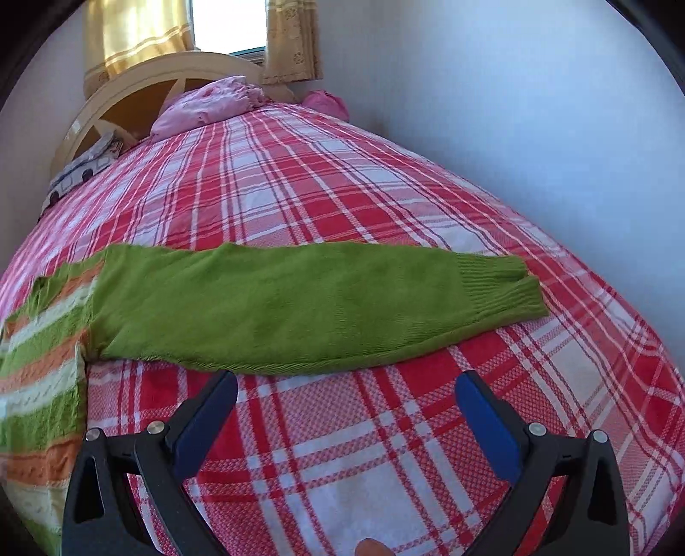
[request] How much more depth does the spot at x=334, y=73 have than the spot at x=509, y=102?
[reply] approx. 66.9 cm
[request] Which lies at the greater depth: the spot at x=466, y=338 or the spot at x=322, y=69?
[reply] the spot at x=322, y=69
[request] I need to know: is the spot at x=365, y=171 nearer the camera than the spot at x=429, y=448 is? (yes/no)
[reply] no
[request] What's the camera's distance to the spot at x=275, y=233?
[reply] approx. 24.7 cm
